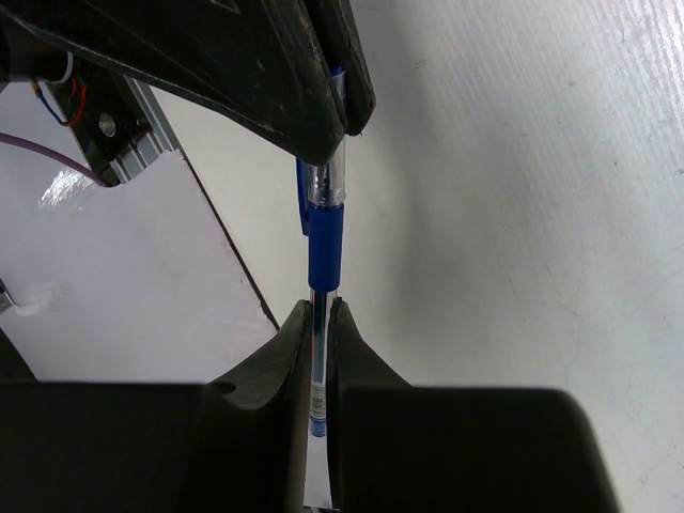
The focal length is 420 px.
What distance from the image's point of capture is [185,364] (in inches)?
18.16

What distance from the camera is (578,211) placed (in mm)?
221

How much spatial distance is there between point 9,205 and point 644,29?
2.167 feet

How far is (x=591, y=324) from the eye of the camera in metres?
0.24

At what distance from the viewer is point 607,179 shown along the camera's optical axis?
209 mm

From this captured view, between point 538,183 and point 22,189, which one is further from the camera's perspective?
point 22,189

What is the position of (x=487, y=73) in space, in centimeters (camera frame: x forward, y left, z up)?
(21.7, -7.6, 9.9)

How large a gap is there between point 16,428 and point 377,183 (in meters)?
0.25

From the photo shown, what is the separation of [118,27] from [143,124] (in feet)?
0.94

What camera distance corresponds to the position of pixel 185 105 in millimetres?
324

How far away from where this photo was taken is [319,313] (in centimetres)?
13.2

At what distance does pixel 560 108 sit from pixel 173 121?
280mm

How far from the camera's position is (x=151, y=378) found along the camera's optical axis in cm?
51.4

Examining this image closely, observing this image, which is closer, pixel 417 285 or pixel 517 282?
pixel 517 282

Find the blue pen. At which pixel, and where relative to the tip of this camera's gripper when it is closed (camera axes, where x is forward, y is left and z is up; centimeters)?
(326,230), offset (-2.5, -0.2, 2.6)

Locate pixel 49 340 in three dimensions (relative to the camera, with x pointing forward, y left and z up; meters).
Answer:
(0.629, 0.444, -0.118)

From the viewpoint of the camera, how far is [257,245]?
0.34m

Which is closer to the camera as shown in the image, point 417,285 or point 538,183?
point 538,183
